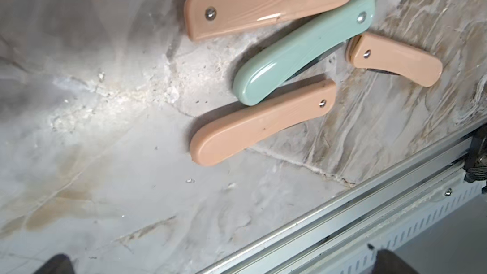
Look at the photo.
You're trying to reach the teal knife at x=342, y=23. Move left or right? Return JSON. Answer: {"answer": "right"}
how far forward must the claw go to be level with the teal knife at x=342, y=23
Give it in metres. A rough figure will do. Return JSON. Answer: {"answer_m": 0.11}
